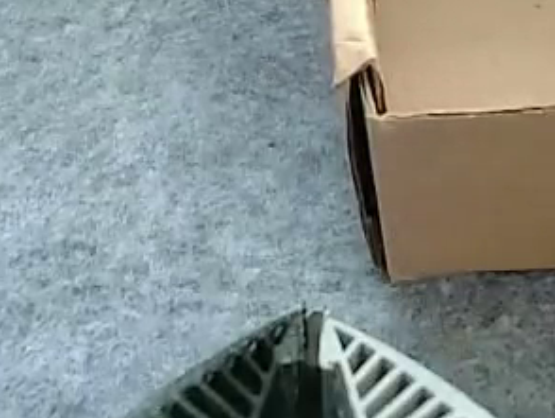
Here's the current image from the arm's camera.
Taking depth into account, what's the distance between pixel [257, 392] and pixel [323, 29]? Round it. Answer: around 0.12 m
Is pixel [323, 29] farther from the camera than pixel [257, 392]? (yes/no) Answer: yes
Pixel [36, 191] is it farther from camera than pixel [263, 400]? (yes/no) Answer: yes
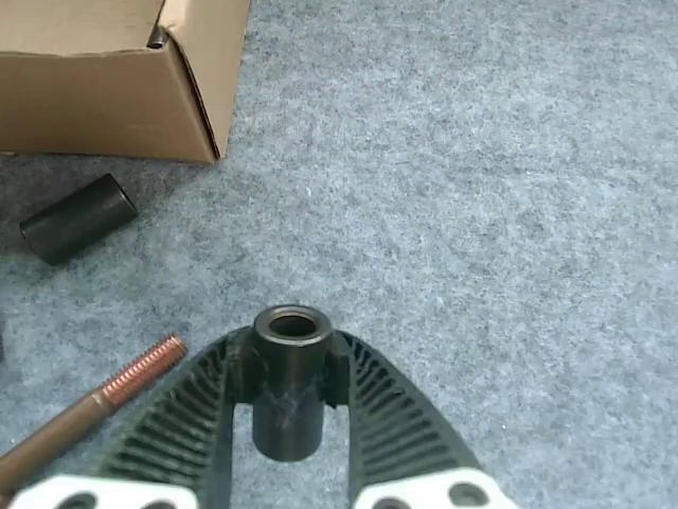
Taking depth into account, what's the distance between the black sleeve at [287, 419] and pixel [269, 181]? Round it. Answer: around 0.10 m
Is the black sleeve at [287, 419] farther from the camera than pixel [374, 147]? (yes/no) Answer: no
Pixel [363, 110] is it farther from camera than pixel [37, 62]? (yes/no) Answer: yes
